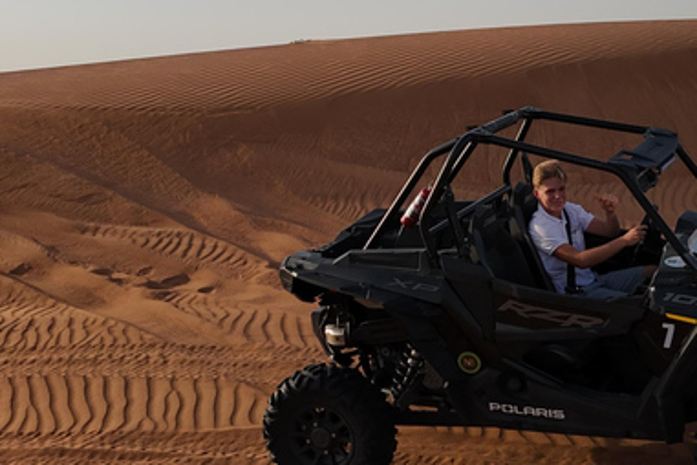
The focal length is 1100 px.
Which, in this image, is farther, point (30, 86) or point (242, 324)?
point (30, 86)

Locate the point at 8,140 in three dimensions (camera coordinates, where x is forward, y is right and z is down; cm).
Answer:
(1828, -557, -150)

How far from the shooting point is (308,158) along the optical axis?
19315 mm

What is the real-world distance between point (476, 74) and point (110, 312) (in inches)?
569

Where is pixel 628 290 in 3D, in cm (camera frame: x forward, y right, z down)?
(616, 159, 33)

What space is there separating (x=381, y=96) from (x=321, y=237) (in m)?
8.33

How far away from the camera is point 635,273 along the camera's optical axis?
6191 millimetres

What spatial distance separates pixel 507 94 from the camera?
22.5m

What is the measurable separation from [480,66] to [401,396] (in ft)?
60.5

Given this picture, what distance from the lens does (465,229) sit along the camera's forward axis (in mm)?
6480

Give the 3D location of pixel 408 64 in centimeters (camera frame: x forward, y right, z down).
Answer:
(2478, 136, -375)

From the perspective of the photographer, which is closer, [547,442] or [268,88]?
[547,442]

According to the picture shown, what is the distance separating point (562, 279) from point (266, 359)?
3.43 m

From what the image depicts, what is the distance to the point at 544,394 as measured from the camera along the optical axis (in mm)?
5998

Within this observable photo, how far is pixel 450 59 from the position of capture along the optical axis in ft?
82.4

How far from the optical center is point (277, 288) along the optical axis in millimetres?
11504

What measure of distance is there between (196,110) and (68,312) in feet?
35.8

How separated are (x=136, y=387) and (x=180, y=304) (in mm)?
2441

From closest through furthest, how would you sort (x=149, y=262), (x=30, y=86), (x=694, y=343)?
(x=694, y=343), (x=149, y=262), (x=30, y=86)

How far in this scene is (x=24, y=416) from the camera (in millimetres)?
7872

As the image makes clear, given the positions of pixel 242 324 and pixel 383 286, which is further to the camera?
pixel 242 324

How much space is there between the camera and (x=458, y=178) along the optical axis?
18608mm

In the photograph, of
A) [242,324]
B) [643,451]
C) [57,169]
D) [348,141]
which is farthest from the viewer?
[348,141]
